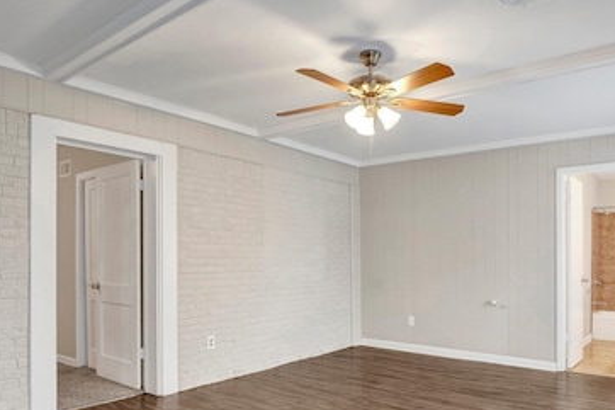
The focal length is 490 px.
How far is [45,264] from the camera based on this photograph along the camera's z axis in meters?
3.65

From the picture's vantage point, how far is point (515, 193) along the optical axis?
5641 millimetres

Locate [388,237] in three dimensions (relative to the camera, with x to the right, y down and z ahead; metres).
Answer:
(1.11, 0.47, 6.68)

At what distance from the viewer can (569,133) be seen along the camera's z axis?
5255mm

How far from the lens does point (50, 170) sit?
3806 mm

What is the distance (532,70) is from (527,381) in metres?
2.98

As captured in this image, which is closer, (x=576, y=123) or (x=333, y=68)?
(x=333, y=68)

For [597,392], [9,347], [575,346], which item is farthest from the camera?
[575,346]

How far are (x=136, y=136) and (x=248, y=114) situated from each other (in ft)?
3.50

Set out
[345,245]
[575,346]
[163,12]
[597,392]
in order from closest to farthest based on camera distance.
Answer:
[163,12] < [597,392] < [575,346] < [345,245]

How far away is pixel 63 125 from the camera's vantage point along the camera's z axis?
391 centimetres

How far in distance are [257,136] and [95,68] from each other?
198 centimetres

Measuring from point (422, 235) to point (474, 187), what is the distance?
0.89m

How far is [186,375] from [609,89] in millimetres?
4367

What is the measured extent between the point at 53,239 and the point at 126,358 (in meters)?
1.55

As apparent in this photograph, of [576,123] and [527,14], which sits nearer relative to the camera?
[527,14]

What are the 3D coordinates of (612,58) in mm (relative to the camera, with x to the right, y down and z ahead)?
(1991, -930, 3316)

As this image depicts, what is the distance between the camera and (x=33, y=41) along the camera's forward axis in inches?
132

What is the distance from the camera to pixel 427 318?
20.3 ft

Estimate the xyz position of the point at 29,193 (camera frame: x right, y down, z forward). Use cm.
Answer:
(-200, -6, 365)

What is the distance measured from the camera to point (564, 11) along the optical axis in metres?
2.86

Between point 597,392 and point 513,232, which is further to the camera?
point 513,232

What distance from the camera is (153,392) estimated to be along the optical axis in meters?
4.36
